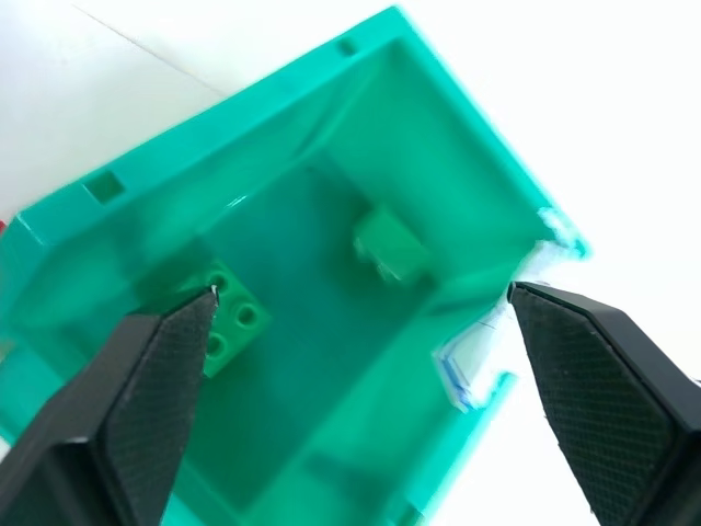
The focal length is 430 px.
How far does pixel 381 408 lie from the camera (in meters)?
0.177

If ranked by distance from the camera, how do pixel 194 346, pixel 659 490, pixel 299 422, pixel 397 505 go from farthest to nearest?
pixel 299 422 → pixel 397 505 → pixel 194 346 → pixel 659 490

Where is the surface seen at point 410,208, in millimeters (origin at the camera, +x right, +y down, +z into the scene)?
(31, -26, 206)

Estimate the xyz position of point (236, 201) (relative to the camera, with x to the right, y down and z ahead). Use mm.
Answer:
(-46, -26, 184)

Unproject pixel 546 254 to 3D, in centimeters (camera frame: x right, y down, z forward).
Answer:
(7.8, -0.3, 16.7)

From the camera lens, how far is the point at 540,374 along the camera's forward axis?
9.3 centimetres

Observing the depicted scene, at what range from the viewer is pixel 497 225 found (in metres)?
0.179

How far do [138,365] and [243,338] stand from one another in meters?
0.103

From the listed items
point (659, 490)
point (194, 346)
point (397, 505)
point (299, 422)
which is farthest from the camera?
point (299, 422)

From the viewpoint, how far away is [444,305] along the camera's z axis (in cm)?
20.9

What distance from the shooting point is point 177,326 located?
0.078m

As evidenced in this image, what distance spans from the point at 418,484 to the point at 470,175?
0.114m

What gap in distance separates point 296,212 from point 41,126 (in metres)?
0.110

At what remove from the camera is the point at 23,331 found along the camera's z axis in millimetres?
110

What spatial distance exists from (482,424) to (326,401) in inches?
2.86

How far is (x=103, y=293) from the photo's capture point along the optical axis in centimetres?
15.3

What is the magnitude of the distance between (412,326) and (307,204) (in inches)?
3.06

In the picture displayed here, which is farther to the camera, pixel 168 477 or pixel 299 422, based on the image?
pixel 299 422

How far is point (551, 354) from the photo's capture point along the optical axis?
0.287 feet

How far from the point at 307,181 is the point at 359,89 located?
5.5 cm

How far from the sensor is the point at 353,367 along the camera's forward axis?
0.197 m

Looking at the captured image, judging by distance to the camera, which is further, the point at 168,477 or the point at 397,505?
the point at 397,505

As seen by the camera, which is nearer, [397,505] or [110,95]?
[397,505]
